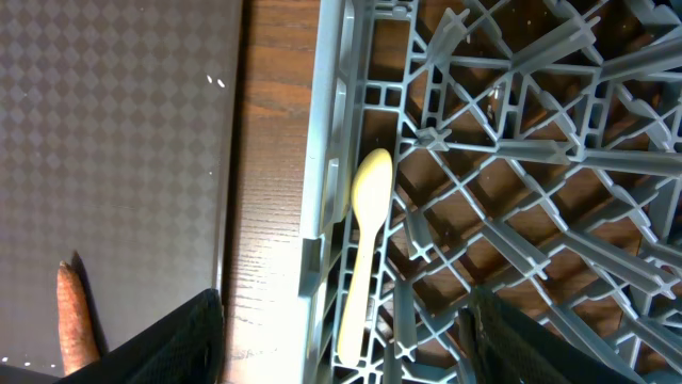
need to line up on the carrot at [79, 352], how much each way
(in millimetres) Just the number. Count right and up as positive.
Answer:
-226, -181
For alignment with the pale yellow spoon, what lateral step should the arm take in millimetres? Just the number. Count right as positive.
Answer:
+21
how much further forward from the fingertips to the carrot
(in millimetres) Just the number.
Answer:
139
